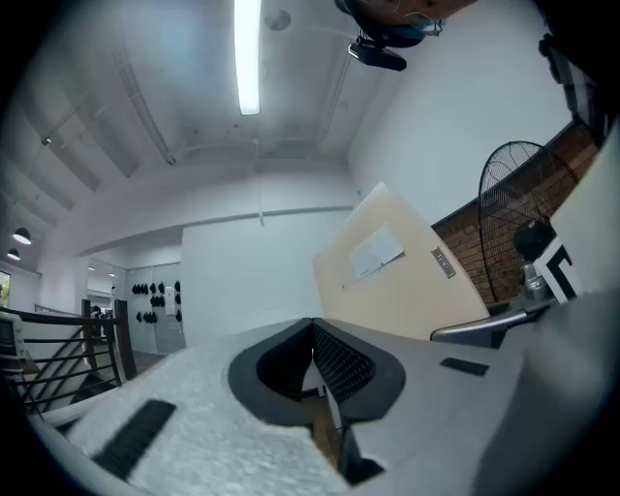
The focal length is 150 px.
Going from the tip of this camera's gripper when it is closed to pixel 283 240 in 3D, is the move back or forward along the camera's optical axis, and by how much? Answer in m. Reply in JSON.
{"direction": "forward", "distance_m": 1.597}

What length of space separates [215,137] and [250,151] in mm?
610

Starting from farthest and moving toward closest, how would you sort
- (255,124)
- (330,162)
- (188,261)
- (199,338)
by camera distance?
(330,162)
(255,124)
(188,261)
(199,338)

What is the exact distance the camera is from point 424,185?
3.863ft

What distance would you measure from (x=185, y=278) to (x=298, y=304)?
1324mm

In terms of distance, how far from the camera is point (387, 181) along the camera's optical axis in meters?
1.603

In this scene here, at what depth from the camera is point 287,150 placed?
2.133m

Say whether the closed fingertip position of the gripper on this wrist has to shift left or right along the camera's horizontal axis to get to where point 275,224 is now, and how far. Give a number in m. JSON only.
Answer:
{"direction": "left", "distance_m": 0.437}

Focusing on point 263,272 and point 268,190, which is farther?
point 268,190

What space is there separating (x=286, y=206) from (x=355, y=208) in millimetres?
972

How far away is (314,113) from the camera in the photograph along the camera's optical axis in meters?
1.684

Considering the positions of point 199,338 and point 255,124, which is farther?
point 255,124

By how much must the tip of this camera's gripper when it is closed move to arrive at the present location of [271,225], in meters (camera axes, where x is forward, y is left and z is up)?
(1.639, 0.482, 0.321)

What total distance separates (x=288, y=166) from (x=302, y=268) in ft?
5.144

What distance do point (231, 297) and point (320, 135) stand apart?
2577 millimetres

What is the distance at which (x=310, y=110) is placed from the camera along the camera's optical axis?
5.381ft

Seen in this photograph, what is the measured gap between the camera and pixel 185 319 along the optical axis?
1197mm

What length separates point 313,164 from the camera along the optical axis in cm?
216.2

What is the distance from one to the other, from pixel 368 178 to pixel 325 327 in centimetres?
223.9

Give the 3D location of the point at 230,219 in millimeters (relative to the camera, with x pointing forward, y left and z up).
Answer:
(1669, 997, 343)

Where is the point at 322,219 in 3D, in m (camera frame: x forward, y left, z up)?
(1.902, -0.154, 0.364)

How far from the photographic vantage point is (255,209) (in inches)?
67.72

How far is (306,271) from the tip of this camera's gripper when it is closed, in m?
1.533

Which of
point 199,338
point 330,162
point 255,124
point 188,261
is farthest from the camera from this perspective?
point 330,162

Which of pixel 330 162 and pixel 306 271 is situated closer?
pixel 306 271

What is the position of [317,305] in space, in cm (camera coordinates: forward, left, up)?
(151.6, -7.4, -63.6)

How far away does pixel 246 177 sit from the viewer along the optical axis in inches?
73.49
